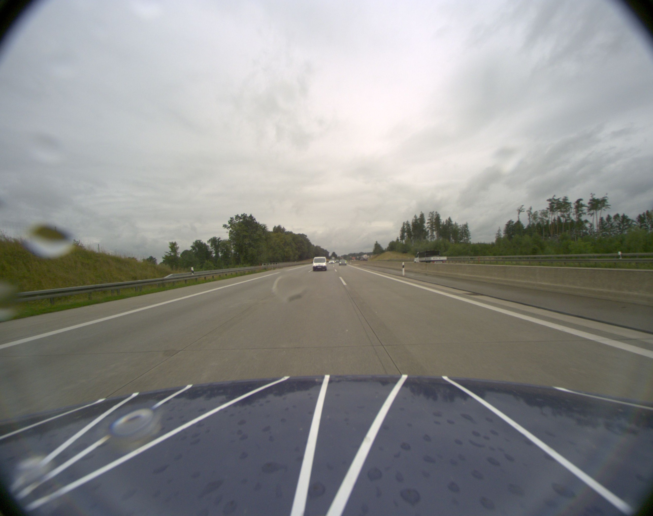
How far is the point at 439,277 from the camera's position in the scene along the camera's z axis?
53.8ft

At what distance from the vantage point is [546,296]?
330 inches

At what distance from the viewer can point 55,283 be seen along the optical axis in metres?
12.0

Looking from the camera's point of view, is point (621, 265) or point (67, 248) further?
point (621, 265)

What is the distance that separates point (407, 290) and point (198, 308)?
29.6 ft

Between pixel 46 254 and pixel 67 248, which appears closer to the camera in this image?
pixel 46 254

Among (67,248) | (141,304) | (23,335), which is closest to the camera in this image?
(23,335)

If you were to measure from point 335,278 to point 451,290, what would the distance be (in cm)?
994

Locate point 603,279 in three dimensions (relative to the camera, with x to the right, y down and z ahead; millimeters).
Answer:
(8169, 544, 6794)

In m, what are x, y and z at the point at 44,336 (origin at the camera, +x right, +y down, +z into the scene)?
(-6.87, 1.85, 5.57)

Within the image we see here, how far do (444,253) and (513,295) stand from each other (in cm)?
2325

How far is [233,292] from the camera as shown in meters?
12.3

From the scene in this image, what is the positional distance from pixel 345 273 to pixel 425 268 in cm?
765

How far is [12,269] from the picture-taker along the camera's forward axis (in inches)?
441

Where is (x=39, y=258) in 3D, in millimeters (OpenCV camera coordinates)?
(-16404, -105, 13047)

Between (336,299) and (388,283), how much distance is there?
6.34m

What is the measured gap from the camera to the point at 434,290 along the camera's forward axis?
35.9 feet

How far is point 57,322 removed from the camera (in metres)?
7.04

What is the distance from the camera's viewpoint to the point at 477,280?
12425mm

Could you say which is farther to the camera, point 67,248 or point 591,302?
point 67,248

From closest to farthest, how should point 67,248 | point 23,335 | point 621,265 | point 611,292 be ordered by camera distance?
point 23,335 → point 611,292 → point 67,248 → point 621,265

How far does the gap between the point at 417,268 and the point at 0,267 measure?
1027 inches

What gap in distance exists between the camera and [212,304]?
914cm
